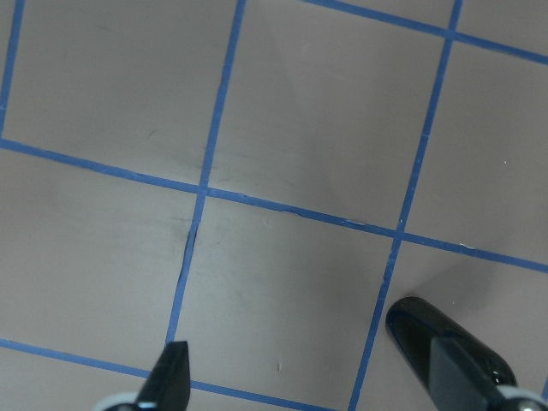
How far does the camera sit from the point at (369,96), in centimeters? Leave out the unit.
46.0

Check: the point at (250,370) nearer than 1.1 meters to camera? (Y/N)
Y

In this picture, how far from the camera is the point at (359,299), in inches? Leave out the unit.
19.1

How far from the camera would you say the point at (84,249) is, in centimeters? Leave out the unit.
47.0

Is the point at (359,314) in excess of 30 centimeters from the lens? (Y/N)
Y

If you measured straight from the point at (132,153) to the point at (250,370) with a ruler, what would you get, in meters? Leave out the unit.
0.299

